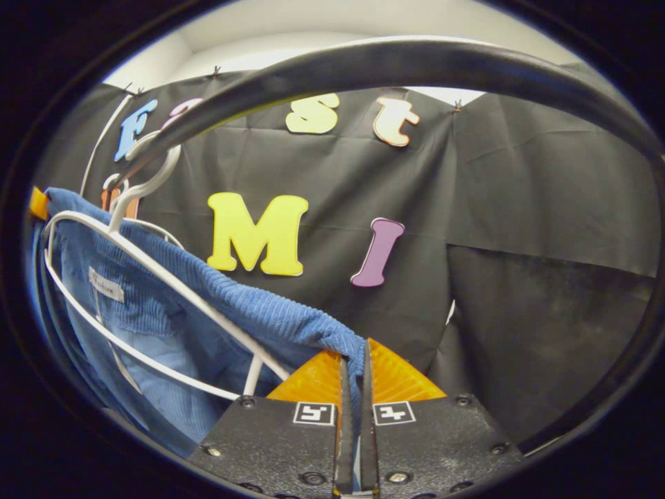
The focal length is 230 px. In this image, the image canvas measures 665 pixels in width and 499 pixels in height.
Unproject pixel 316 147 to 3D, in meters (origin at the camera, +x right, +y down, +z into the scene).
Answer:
(-0.056, -0.388, 0.691)

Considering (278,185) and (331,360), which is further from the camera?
(278,185)

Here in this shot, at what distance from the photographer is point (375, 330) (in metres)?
0.79

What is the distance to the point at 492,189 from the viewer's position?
0.58 metres

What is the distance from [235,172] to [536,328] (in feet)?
3.42

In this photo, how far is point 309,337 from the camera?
12.0 cm

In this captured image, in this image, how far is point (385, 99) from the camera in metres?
0.69

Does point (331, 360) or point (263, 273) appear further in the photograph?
point (263, 273)

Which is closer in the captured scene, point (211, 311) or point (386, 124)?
point (211, 311)

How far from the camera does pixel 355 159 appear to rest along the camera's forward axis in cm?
69.9

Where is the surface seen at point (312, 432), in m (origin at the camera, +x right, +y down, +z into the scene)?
(-0.007, 0.062, 0.047)

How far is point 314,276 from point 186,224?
0.51 m

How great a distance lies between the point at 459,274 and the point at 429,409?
2.563 feet

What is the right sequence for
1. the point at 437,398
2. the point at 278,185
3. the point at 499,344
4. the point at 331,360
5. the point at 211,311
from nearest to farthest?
the point at 437,398 → the point at 331,360 → the point at 211,311 → the point at 499,344 → the point at 278,185

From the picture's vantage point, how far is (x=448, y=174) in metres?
0.76

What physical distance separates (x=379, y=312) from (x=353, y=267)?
21.9cm

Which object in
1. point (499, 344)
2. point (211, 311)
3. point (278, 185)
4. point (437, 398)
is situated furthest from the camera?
point (278, 185)

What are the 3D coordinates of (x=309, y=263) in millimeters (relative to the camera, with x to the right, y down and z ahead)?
(-73, 48, 740)

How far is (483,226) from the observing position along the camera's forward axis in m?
0.61

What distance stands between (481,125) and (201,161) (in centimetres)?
103.0

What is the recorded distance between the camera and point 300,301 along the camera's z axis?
0.75 meters

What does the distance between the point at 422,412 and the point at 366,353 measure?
5.8 cm

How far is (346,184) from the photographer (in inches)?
27.82
